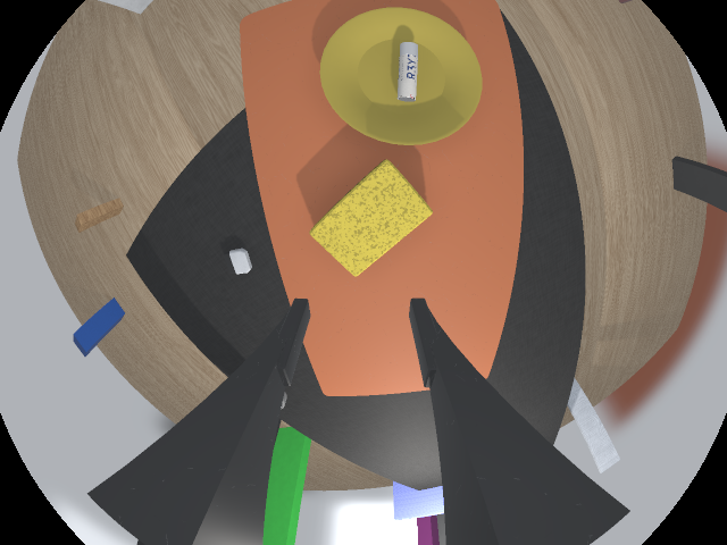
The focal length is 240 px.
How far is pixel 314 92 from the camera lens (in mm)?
201

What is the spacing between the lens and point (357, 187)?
224 millimetres

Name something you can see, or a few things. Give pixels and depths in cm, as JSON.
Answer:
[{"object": "plate", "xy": [375, 76], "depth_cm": 18.9}, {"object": "plug", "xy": [237, 261], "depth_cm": 28.4}, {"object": "sponge", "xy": [370, 218], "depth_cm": 23.7}, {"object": "battery", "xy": [408, 72], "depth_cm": 17.2}]

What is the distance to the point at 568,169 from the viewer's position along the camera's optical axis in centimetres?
22.0

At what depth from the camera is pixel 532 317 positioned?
0.325m

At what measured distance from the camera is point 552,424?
1.782ft

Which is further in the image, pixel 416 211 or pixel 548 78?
pixel 548 78

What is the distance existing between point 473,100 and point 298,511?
8.116 feet

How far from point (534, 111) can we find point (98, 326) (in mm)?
2852

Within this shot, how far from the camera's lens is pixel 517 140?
212mm

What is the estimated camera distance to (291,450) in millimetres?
1806

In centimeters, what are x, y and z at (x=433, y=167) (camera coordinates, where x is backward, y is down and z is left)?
(-23.5, -11.2, -7.5)

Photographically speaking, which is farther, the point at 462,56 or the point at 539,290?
the point at 539,290

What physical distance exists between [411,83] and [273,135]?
15.4 cm

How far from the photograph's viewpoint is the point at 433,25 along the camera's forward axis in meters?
0.147

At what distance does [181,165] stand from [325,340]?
4.434 ft

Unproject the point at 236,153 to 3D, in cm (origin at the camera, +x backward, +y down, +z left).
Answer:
(-23.2, -13.8, 14.7)

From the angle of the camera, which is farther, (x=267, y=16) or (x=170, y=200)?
(x=170, y=200)
